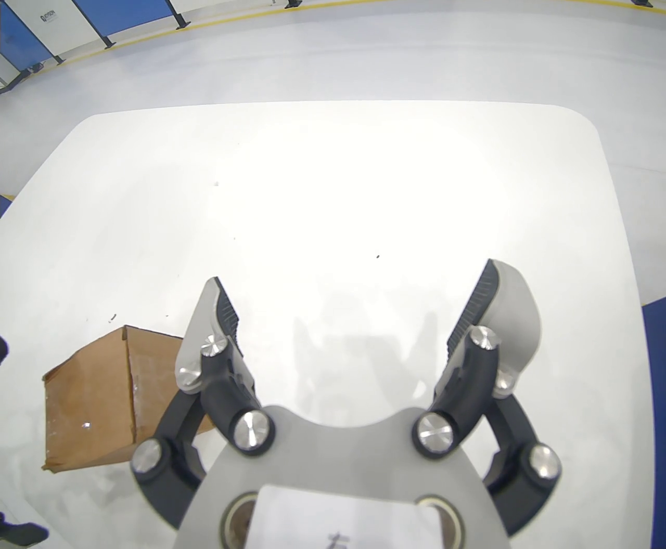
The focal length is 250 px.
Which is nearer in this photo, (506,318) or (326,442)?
(326,442)

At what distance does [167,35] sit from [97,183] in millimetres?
3713

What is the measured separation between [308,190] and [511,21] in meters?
2.39

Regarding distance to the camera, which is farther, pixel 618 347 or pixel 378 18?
pixel 378 18

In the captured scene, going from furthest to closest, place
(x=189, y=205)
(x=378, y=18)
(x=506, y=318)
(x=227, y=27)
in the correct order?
(x=227, y=27) → (x=378, y=18) → (x=189, y=205) → (x=506, y=318)

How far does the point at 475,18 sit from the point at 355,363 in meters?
2.54

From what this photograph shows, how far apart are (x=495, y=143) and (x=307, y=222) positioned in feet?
0.80

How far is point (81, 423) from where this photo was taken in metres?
0.15

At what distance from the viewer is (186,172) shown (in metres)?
0.37

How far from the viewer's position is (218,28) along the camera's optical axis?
238.1cm

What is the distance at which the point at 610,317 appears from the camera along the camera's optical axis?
0.649ft

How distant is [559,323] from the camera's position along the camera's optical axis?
0.20 metres

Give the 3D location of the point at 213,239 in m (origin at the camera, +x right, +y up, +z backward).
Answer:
(-0.157, 0.029, -0.301)

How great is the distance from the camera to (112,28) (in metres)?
2.76

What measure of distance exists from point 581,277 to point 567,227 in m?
0.05

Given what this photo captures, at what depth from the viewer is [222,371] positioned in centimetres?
7.4

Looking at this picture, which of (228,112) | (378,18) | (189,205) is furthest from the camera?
(378,18)

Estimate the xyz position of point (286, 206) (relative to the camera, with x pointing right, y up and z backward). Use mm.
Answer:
(-66, 71, -307)

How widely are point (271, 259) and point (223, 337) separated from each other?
0.650 ft

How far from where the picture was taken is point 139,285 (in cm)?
28.9

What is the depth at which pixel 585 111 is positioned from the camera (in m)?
1.17

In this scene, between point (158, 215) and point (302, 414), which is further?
point (158, 215)

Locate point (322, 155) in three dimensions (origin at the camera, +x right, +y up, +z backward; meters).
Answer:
(-0.024, 0.147, -0.336)
